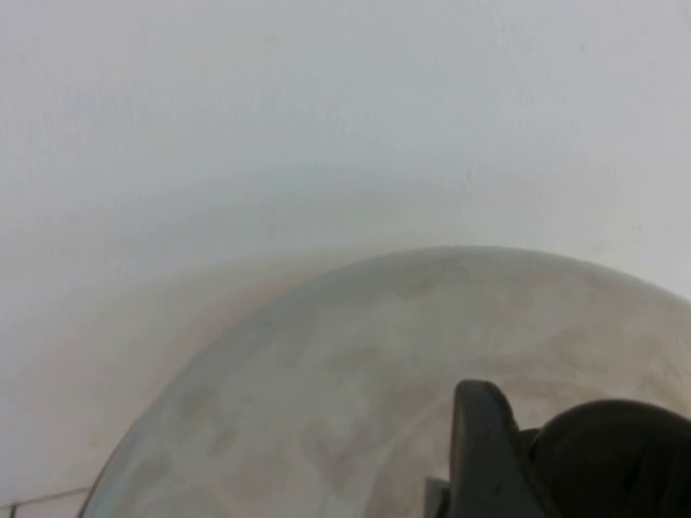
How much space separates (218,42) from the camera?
8.49 inches

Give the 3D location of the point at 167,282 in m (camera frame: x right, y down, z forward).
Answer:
(-0.079, 0.009, 0.284)

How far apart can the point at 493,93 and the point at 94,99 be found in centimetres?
15.3

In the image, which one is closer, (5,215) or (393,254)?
(5,215)

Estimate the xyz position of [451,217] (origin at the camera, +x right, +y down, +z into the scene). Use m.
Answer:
(0.050, -0.021, 0.311)

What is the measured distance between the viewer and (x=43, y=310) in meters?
0.274

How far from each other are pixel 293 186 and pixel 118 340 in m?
0.112

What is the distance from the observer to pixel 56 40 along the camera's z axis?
0.200 m

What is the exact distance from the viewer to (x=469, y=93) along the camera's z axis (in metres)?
0.262

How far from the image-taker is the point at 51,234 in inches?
9.80

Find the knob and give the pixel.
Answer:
(615, 454)

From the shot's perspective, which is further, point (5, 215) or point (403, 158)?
point (403, 158)

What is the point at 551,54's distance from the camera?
261 mm

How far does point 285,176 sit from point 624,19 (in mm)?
149

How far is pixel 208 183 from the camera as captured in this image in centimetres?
25.4

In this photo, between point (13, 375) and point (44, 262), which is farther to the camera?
point (13, 375)

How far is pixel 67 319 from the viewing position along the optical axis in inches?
11.12

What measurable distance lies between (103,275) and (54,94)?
85 millimetres
